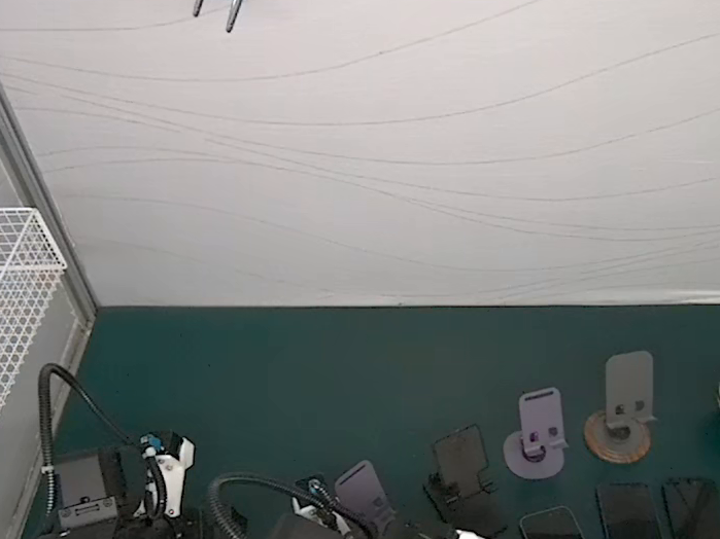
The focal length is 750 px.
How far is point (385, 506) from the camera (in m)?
0.945
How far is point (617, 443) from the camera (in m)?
1.070
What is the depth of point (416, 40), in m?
0.929
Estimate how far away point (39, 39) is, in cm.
92.8
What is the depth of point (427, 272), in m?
1.220
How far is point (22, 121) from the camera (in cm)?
101.2
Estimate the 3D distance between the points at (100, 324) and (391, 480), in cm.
62.0
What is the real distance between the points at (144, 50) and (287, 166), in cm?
22.8
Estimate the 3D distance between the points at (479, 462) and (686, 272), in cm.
53.8
